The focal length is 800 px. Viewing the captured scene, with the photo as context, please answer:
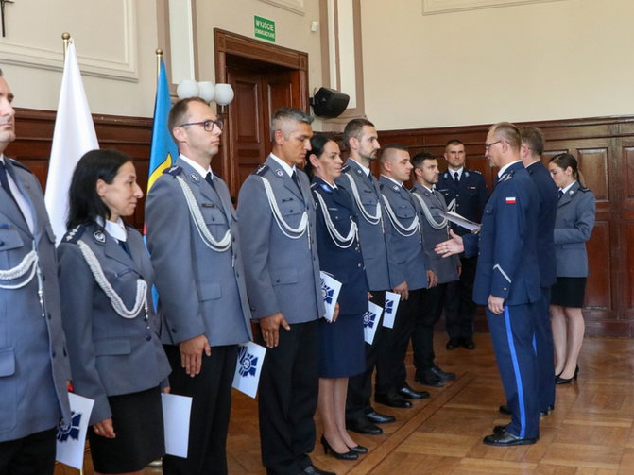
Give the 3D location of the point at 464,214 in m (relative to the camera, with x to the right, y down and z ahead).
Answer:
(1.19, -0.18, 6.41)

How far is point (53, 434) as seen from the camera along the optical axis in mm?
2018

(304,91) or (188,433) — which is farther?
(304,91)

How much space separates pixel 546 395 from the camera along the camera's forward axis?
4312mm

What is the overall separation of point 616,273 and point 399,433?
131 inches

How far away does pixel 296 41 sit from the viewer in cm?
648

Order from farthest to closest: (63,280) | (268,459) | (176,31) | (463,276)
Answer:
(463,276) > (176,31) > (268,459) > (63,280)

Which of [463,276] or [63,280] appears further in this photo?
[463,276]

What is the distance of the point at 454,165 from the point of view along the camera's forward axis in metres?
6.44

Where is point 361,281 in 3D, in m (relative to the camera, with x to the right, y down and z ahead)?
(0.20, 0.20, 3.65)

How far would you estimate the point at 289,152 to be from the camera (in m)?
3.31

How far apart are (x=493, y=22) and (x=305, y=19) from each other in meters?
1.66

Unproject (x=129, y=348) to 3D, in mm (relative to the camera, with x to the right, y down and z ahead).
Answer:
(-529, 315, 2271)

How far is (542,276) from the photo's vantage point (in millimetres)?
4209

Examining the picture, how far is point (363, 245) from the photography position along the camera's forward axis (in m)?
4.19

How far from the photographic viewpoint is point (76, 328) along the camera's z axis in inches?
84.8

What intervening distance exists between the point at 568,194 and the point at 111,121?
286 cm

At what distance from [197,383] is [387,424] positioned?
177 cm

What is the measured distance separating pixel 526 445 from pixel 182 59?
10.2ft

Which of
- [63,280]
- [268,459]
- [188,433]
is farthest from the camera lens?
[268,459]

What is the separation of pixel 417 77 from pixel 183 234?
16.3 ft

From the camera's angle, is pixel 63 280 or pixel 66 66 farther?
pixel 66 66

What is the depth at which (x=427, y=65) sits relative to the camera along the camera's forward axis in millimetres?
7180
